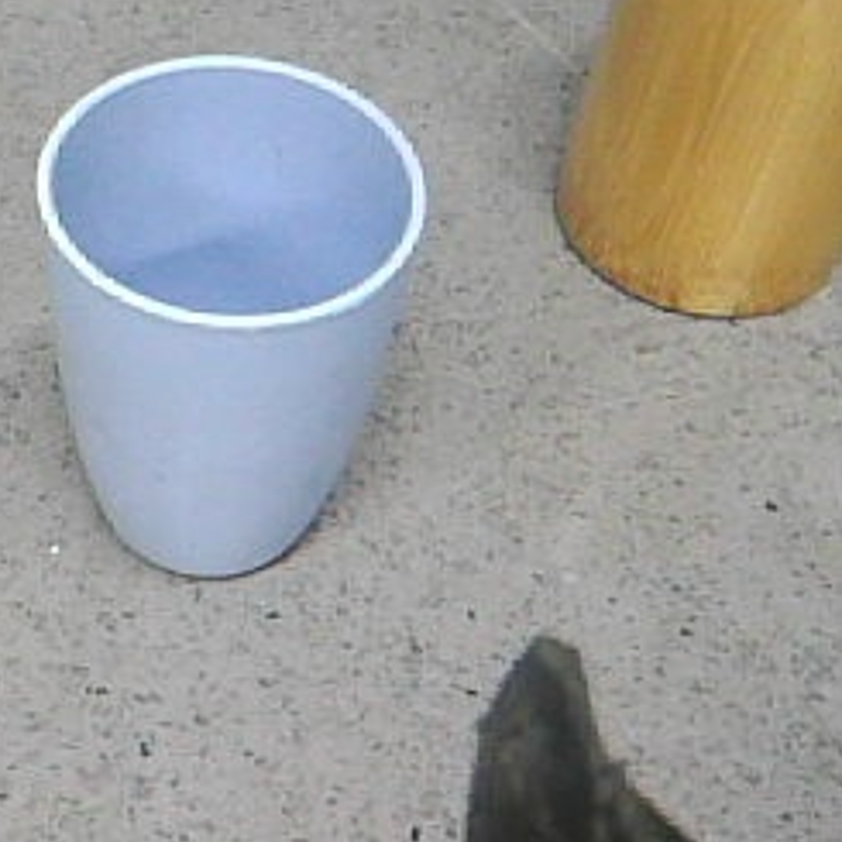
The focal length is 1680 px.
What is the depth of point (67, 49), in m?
0.53
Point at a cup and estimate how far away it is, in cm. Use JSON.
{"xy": [235, 207], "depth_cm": 38.5}
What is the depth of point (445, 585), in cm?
40.7
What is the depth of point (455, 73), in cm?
52.8
